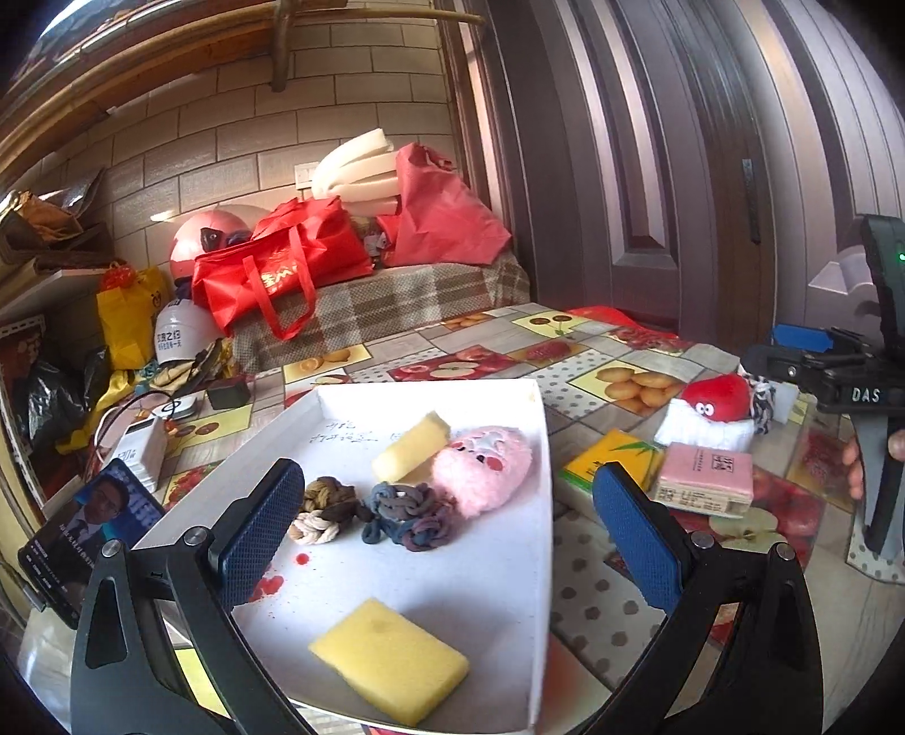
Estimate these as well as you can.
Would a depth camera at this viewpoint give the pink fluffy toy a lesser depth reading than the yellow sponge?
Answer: no
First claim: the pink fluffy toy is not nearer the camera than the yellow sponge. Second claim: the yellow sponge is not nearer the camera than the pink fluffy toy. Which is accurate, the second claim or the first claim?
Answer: the first claim
